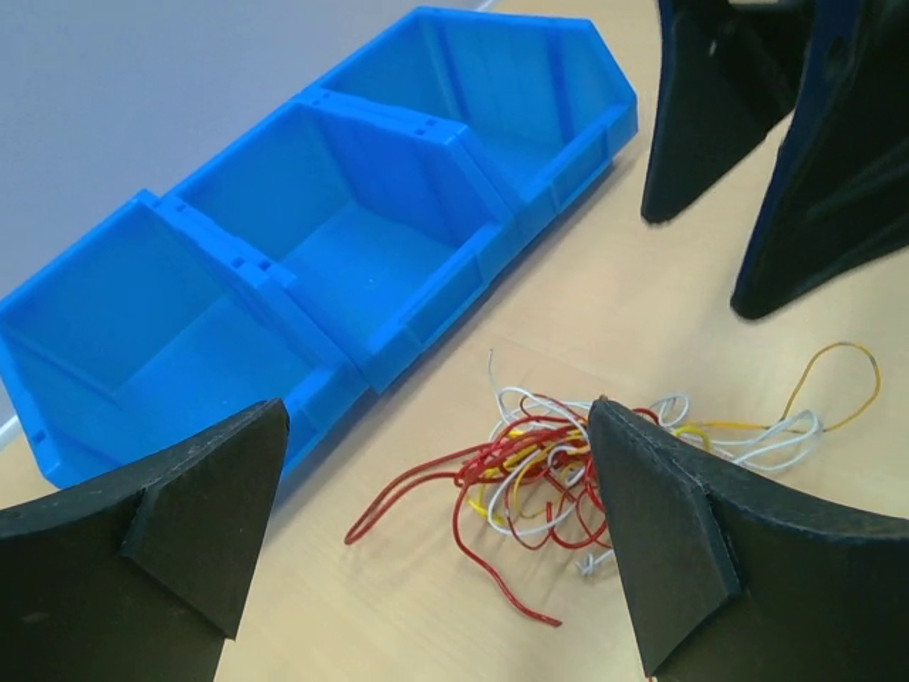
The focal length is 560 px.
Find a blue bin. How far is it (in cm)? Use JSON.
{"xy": [137, 341], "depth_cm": 46.3}
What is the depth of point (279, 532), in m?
0.354
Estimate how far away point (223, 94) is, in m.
0.557
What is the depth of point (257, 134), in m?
0.462
